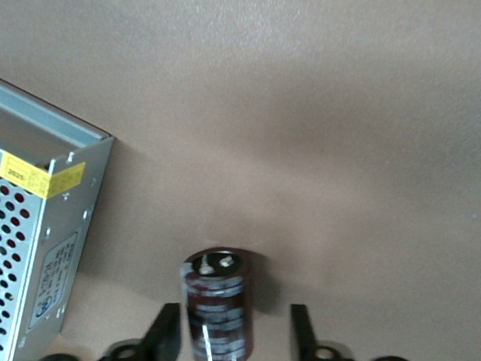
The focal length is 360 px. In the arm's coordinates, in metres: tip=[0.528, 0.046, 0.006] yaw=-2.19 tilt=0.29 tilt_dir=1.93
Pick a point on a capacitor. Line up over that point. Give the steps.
Capacitor: at (218, 309)
Spot straight below the gripper: (234, 334)
Error right in the image: about -0.002 m
Error up in the image: about 0.025 m
Image right, in the arm's axes = (cos(yaw), sin(yaw)) = (cos(-2.19), sin(-2.19)) = (-0.580, -0.814)
Image up, in the arm's axes = (-sin(yaw), cos(yaw)) = (0.814, -0.580)
Move = error right * image right + error up * image up = -0.002 * (-0.580, -0.814) + 0.025 * (0.814, -0.580) = (0.022, -0.013) m
Target = tip + move = (0.528, 0.046) + (0.022, -0.013) = (0.550, 0.033) m
Distance to move = sqrt(0.022^2 + (-0.013)^2) = 0.026 m
Lined up to begin with (within 0.02 m)? 0.026 >= 0.02, so no
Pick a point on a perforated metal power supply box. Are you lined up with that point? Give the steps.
Perforated metal power supply box: at (15, 242)
Spot straight below the gripper: (234, 334)
Error right in the image: about -0.077 m
Error up in the image: about 0.055 m
Image right, in the arm's axes = (cos(yaw), sin(yaw)) = (cos(-2.19), sin(-2.19)) = (-0.580, -0.814)
Image up, in the arm's axes = (-sin(yaw), cos(yaw)) = (0.814, -0.580)
Move = error right * image right + error up * image up = -0.077 * (-0.580, -0.814) + 0.055 * (0.814, -0.580) = (0.089, 0.031) m
Target = tip + move = (0.528, 0.046) + (0.089, 0.031) = (0.617, 0.077) m
Distance to move = sqrt(0.089^2 + 0.031^2) = 0.094 m
Lined up (within 0.02 m)? 0.094 >= 0.02, so no
